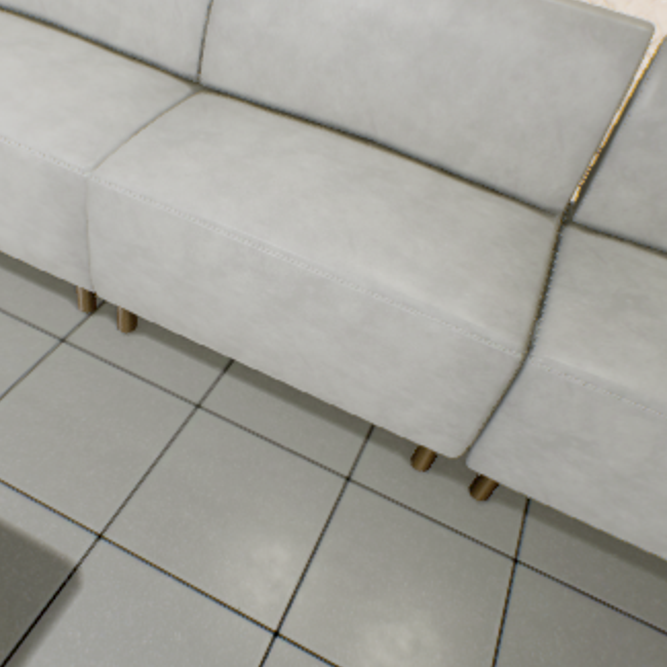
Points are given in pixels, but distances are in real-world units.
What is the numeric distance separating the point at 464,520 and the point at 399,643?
1.41 ft

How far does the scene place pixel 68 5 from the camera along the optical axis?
210 cm

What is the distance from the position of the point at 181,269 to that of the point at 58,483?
66cm

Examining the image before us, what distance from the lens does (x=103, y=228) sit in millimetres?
1785

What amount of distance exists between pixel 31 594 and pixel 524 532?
4.36ft

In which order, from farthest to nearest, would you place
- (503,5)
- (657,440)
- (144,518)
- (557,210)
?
(557,210)
(503,5)
(144,518)
(657,440)

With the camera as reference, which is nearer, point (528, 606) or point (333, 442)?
point (528, 606)

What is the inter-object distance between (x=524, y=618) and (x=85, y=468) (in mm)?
1220

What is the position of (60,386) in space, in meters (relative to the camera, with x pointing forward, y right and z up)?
(1.90, -0.83, -0.16)

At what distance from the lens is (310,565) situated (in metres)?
1.70

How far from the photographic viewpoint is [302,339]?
1755 millimetres

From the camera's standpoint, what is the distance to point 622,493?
1680 mm

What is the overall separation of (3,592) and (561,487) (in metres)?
1.40

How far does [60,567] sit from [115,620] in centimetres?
19

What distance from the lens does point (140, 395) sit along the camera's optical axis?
1952 millimetres

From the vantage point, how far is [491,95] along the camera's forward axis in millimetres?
1871

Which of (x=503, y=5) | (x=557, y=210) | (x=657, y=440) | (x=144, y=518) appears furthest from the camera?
(x=557, y=210)

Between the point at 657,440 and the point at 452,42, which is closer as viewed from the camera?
the point at 657,440

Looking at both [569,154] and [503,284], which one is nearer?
[503,284]

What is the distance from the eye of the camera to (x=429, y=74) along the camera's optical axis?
1890 millimetres

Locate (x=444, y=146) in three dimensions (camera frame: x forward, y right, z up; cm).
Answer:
(196, 31, 54)

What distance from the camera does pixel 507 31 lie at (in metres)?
1.83

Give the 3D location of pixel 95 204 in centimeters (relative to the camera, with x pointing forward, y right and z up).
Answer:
(175, -66, 35)
